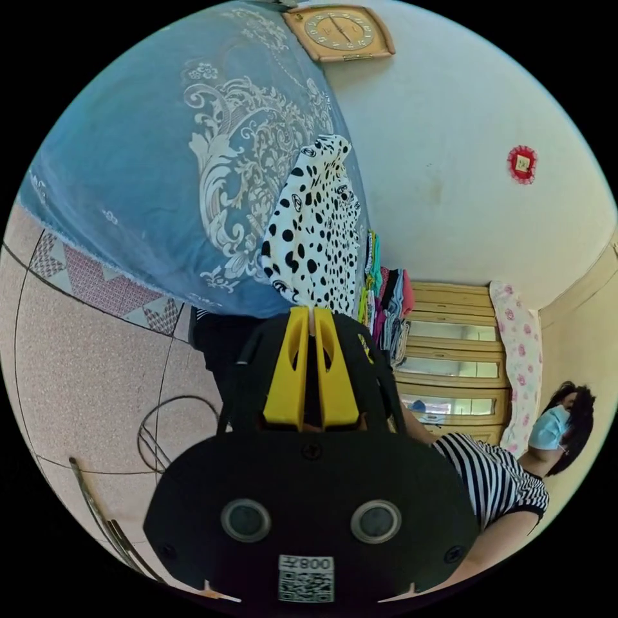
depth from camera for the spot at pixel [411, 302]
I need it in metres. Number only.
1.188
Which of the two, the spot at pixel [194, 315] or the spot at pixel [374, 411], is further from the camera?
spot at pixel [194, 315]
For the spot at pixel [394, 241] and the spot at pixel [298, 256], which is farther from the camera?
spot at pixel [394, 241]
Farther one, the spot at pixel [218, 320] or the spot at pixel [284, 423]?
spot at pixel [218, 320]
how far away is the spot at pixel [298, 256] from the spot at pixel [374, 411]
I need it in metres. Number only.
0.238
